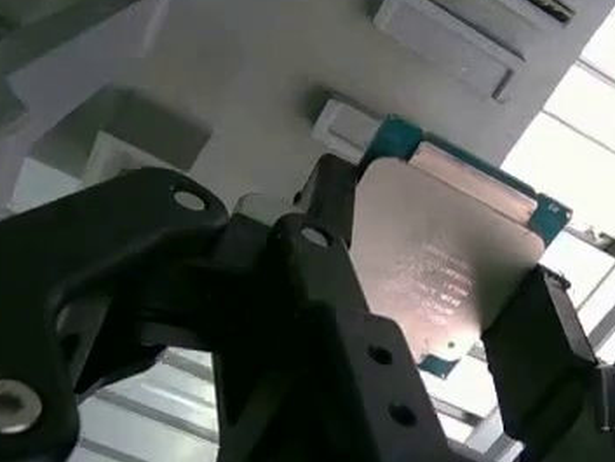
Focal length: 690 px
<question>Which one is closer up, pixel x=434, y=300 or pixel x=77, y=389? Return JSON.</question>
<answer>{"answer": "pixel x=77, y=389"}</answer>
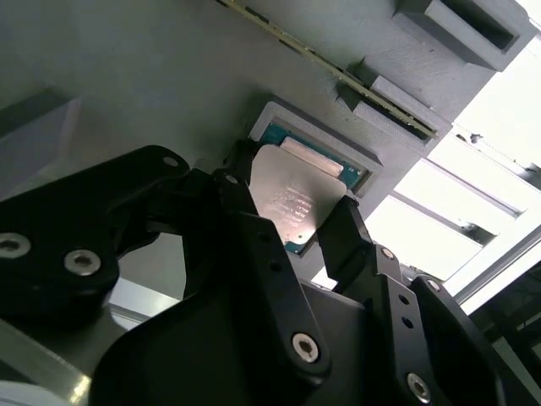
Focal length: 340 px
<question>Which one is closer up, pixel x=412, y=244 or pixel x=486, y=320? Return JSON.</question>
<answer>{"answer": "pixel x=412, y=244"}</answer>
